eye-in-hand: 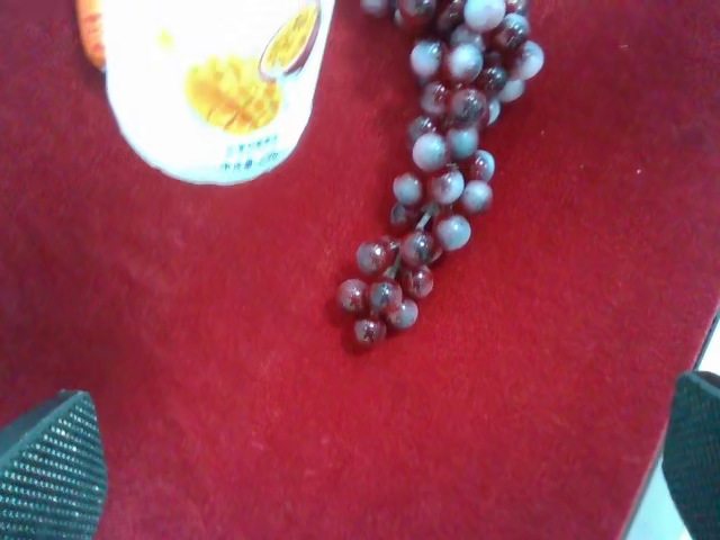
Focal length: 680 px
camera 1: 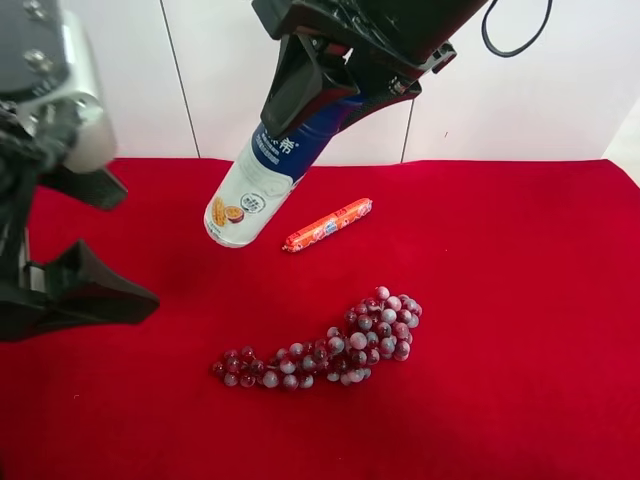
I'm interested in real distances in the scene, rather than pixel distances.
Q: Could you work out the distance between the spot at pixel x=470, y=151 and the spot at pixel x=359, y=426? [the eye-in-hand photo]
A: Around 154 mm.
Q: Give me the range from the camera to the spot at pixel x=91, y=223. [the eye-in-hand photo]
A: Around 388 mm.
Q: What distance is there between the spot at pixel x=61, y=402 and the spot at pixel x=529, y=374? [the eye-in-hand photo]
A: Around 286 mm.
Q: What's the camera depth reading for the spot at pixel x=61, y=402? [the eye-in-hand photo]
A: Around 112 mm.
